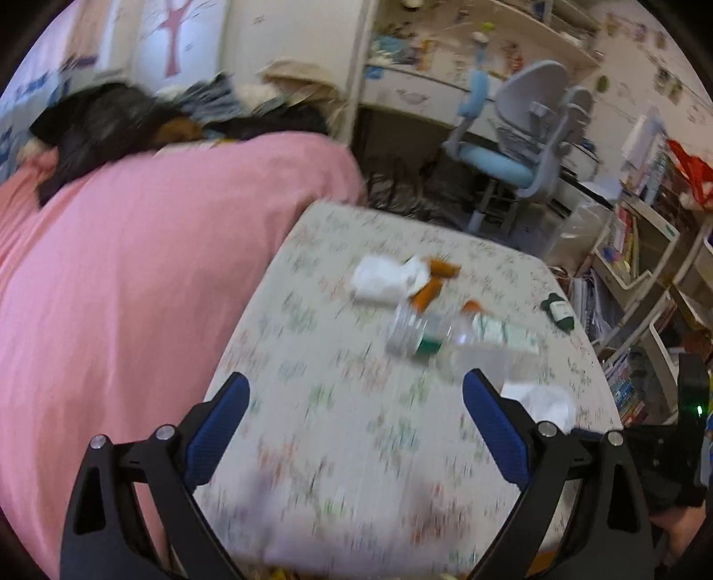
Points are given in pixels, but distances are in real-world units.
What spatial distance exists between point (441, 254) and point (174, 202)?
41.3 centimetres

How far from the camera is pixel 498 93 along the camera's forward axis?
0.58 metres

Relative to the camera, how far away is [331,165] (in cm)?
60.9

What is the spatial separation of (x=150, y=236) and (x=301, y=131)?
0.72 m

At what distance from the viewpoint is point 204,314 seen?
24.5cm

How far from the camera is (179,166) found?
40.7 cm

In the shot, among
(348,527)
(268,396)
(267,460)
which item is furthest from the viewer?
(268,396)

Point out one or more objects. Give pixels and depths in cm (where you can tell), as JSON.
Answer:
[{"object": "pink bed", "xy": [134, 268], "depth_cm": 21.2}, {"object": "tissue", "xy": [542, 402]}, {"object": "bottle", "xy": [428, 333], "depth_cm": 23.5}, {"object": "napkin", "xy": [383, 279], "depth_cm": 30.8}]

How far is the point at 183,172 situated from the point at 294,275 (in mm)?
314

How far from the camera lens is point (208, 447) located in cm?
6.9

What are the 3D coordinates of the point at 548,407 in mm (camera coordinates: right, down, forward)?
(189, 106, 205)

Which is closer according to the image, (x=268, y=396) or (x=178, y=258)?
(x=268, y=396)

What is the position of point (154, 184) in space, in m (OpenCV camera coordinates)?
(-0.342, -0.196, 0.343)

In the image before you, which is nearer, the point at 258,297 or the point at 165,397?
the point at 165,397

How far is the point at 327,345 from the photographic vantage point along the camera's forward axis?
256mm

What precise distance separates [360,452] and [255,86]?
1.07m

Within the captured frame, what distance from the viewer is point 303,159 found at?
0.54 meters

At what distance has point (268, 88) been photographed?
2.308 feet
